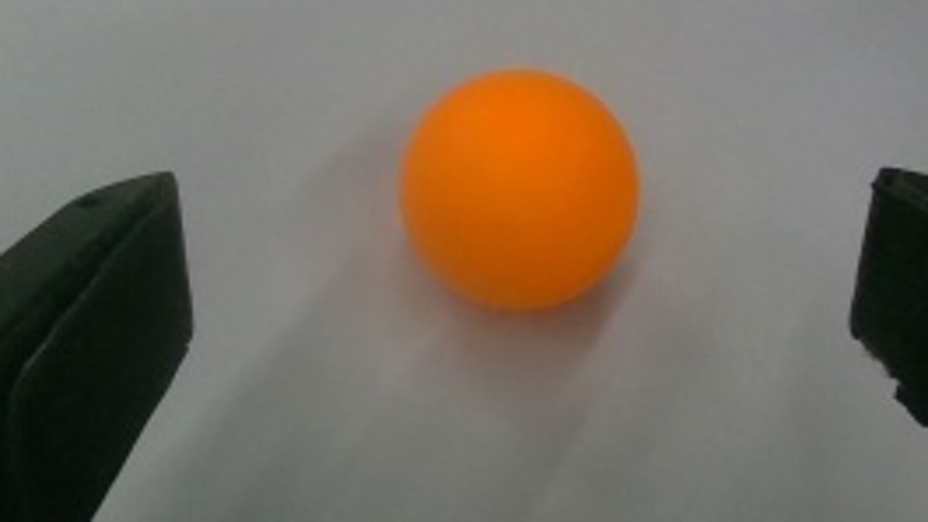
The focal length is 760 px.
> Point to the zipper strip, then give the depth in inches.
Not in frame.
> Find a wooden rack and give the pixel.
Not in the image.
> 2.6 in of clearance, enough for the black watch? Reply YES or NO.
Not found.
